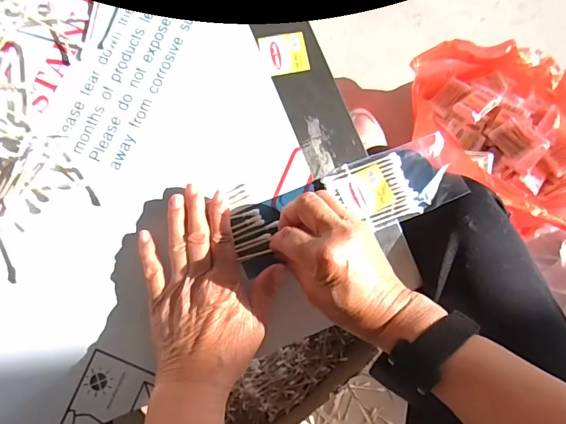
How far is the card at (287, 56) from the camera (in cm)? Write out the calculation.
Edge pixels: (261, 55), (306, 46)
Real size ≈ 4.4 cm
Size in pixels = √((306 − 261)² + (55 − 46)²) = 46 px
Focal length ≈ 410 px
Depth = focal length × real size ÷ size in pixels = 410 × 4.4 ÷ 46 = 39.2 cm
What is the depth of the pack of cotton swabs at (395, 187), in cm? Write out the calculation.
Edge pixels: (324, 189), (443, 145)
Real size ≈ 11.6 cm
Size in pixels = √((443 − 324)² + (189 − 145)²) = 127 px
Depth = focal length × real size ÷ size in pixels = 410 × 11.6 ÷ 127 = 37.4 cm
